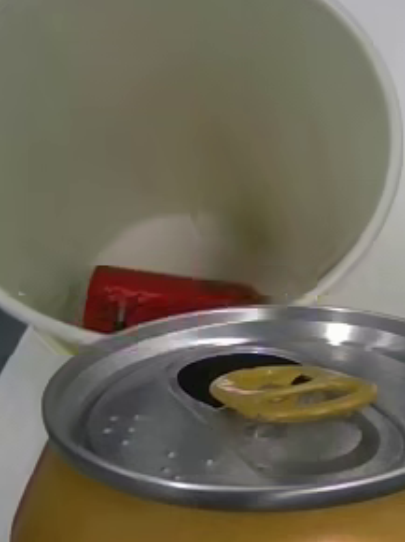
Q1. Going by depth from the camera, is the green bin at (335, 58) the nearer one relative to point (219, 90)? Return JSON.
A1. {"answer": true}

Q2. Going by depth from the camera, is point (364, 17) the nearer one relative to point (228, 249)? Return JSON.
A2. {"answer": false}

Q3. Going by depth from the camera, is point (125, 245) the nearer one relative to point (15, 45)? Return JSON.
A3. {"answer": false}

Q4. Going by depth from the camera, is point (163, 212) the nearer one relative to point (4, 85)? Return JSON.
A4. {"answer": false}

